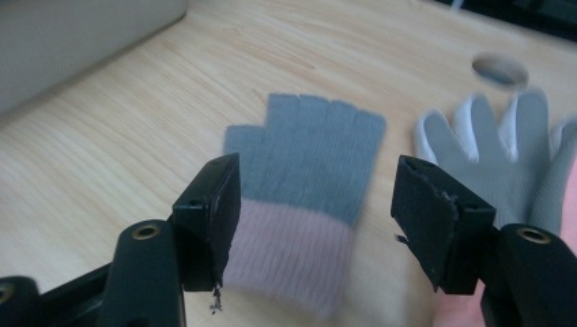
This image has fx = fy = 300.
**Question:** From the camera, how far is pixel x=334, y=251 (m)?
**Answer:** 0.160

**Question:** Distance of pixel x=321, y=279 from the lens (m)?
**Answer:** 0.150

**Question:** How far are pixel x=334, y=251 and pixel x=525, y=117 from each other (m)?
**Answer:** 0.160

**Question:** Give me the depth of pixel x=525, y=117. I need it in m.
**Answer:** 0.196

**Question:** delta depth pixel x=94, y=26 vs pixel x=74, y=275 (m)?
**Answer:** 0.078

**Question:** how far away is pixel x=305, y=55 from the camera in this shot
I need it in m.
**Answer:** 0.284

**Question:** Let me know the depth of pixel x=78, y=87. I need it in m.
**Answer:** 0.253

